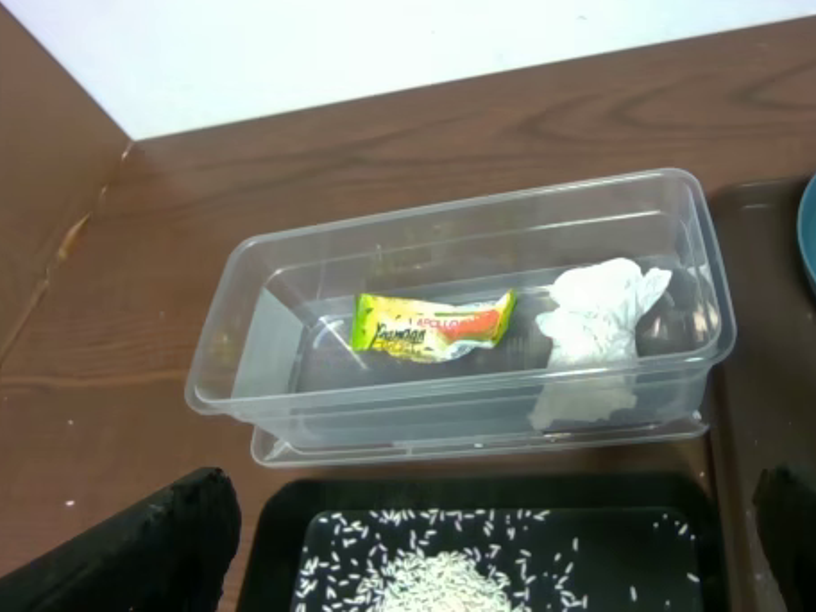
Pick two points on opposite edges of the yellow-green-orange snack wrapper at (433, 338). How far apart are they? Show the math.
Real size: about 4.5 cm
Edges: (432, 303), (434, 362)
Size in the image = sqrt((434 - 432)^2 + (362 - 303)^2) = 59 px
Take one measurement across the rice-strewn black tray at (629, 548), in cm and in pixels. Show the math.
Real size: about 28.0 cm
Edges: (254, 544), (719, 542)
Size in the image = sqrt((719 - 254)^2 + (544 - 542)^2) = 465 px
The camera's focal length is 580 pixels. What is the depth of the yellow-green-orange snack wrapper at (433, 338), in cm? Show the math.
Distance = focal length * real size / size in the image = 580 * 4.5 / 59 = 44.2 cm
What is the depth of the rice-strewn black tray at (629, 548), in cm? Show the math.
Distance = focal length * real size / size in the image = 580 * 28.0 / 465 = 34.9 cm
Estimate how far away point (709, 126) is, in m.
0.507
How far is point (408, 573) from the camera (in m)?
0.354
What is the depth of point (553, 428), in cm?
37.1
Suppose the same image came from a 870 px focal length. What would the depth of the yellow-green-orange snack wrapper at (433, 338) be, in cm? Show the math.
Distance = focal length * real size / size in the image = 870 * 4.5 / 59 = 66.4 cm
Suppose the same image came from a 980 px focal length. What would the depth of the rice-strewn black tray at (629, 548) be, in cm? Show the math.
Distance = focal length * real size / size in the image = 980 * 28.0 / 465 = 59.0 cm
